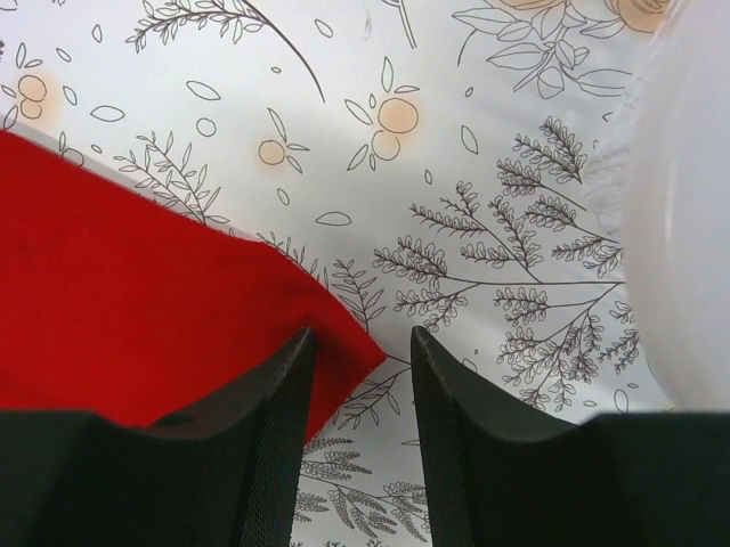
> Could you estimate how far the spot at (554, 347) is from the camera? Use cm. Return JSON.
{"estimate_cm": 15.5}
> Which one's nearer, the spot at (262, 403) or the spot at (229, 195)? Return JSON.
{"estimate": "spot at (262, 403)"}
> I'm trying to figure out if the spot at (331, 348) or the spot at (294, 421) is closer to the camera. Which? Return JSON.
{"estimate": "spot at (294, 421)"}
